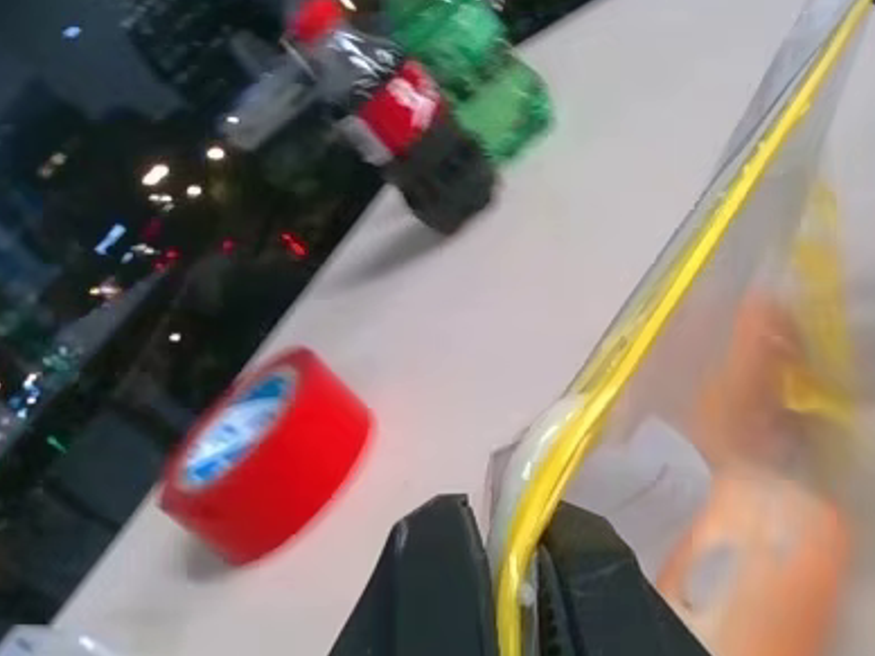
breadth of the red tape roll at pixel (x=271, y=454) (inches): 3.9
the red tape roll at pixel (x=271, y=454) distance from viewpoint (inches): 15.9
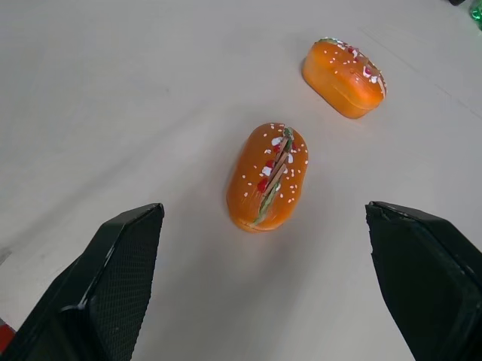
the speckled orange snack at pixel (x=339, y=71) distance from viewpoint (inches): 10.4
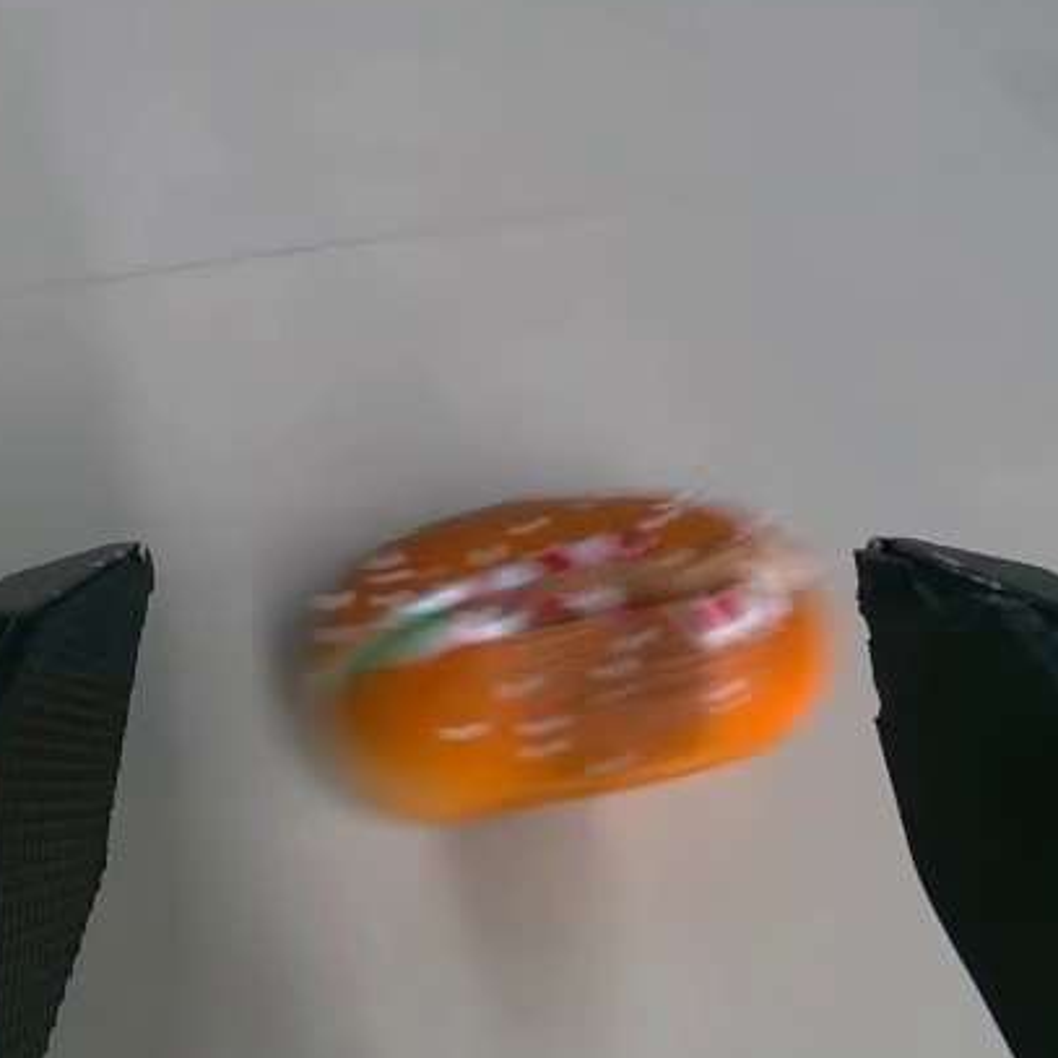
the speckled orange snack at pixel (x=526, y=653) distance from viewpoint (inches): 5.6
